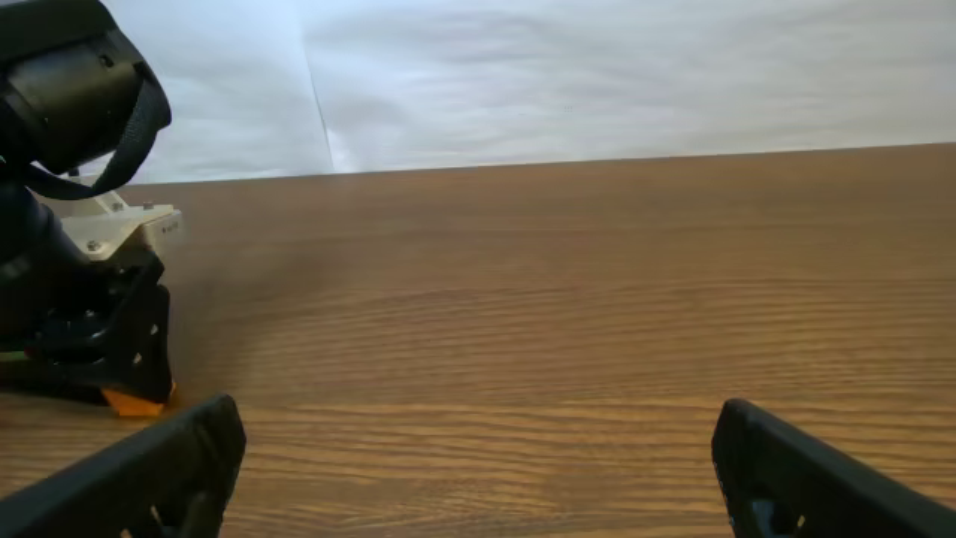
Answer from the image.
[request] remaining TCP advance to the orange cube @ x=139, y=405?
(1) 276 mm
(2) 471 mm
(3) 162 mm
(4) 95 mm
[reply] (3) 162 mm
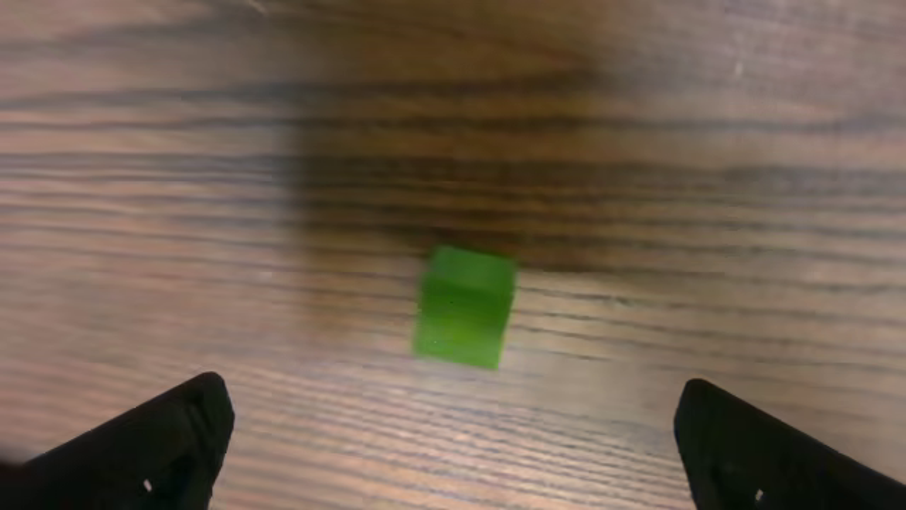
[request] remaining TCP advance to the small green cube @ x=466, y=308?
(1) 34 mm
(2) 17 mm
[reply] (1) 34 mm
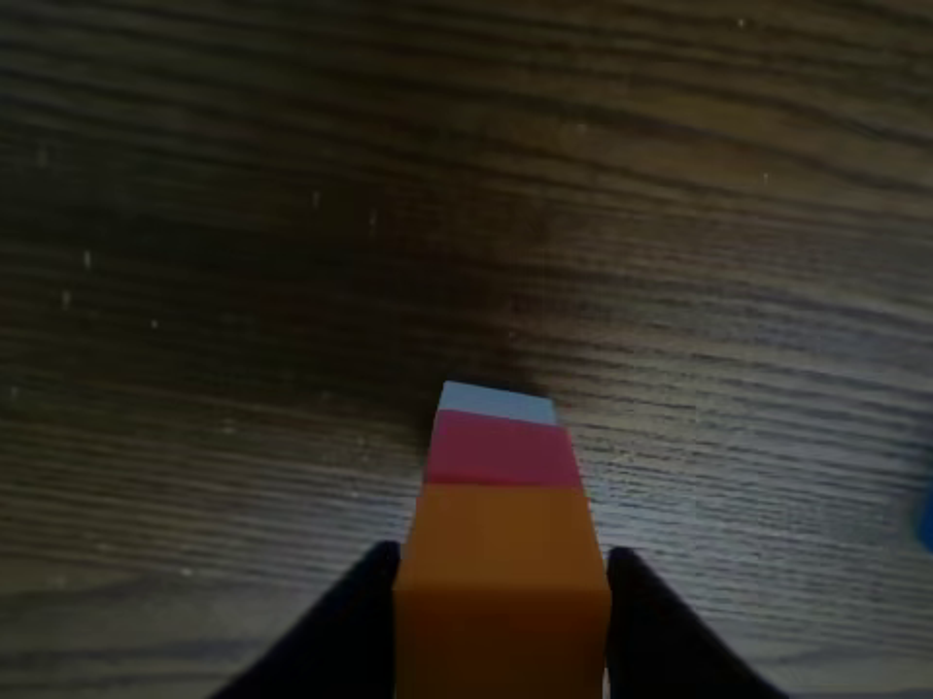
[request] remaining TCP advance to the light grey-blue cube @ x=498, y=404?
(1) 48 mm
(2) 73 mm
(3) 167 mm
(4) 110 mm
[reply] (1) 48 mm
